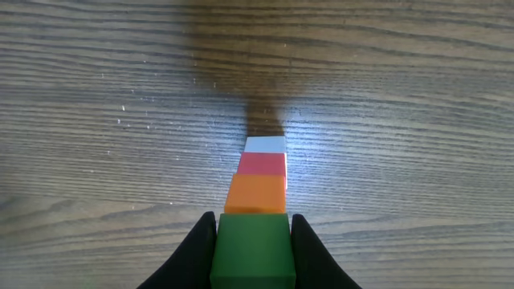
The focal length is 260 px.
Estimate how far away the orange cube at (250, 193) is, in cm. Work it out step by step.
Real span ≈ 2.3 cm
Opposite edges: (228, 193), (284, 193)
Apparent span = 284 - 228 = 56 px
Distance = focal length × real span / apparent span = 260 × 2.3 / 56 = 10.7 cm
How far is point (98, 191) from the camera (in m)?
0.206
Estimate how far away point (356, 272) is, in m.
0.227
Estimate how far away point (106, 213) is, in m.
0.215
